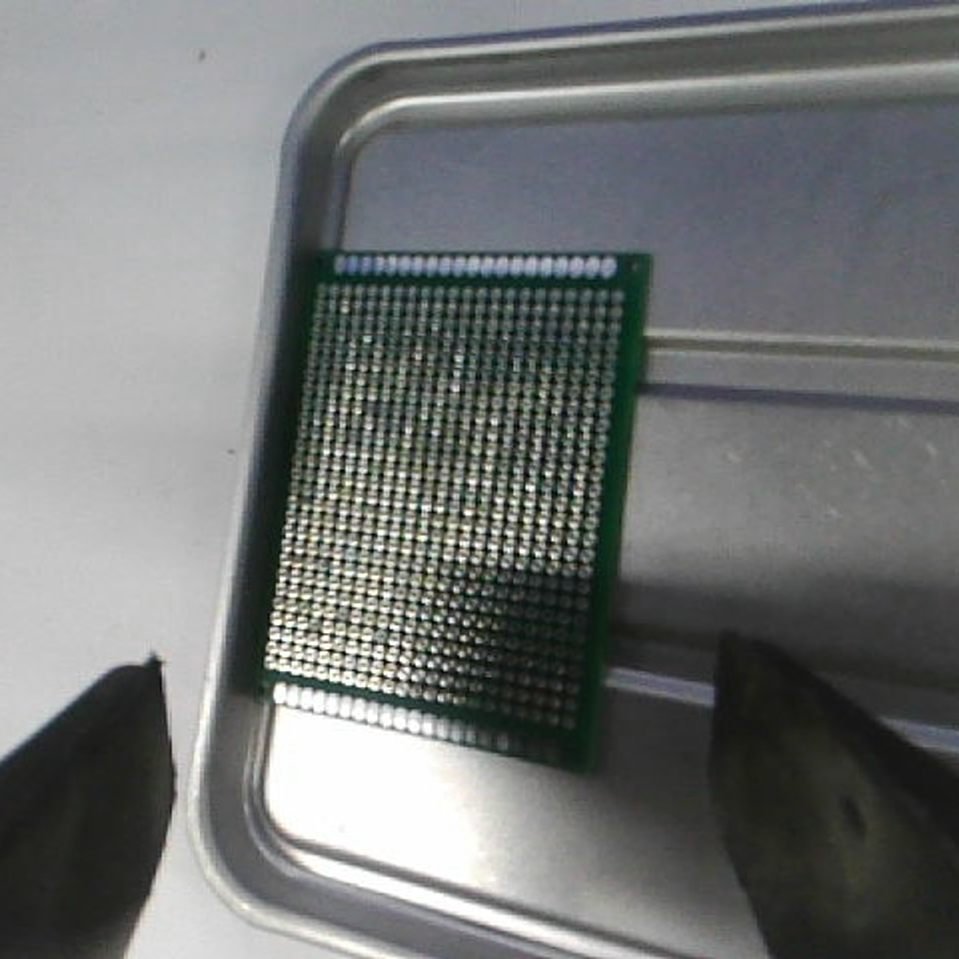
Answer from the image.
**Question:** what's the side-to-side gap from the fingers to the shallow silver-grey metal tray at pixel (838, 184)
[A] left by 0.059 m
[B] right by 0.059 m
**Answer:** B

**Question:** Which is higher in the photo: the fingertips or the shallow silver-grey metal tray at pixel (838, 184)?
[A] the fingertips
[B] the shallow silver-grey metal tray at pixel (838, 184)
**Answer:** B

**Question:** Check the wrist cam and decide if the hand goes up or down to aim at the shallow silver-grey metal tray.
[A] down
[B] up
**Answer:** B

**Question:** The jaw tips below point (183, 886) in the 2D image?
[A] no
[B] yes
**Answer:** A

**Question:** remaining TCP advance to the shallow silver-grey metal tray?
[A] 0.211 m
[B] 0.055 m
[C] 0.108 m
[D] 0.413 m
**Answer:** B

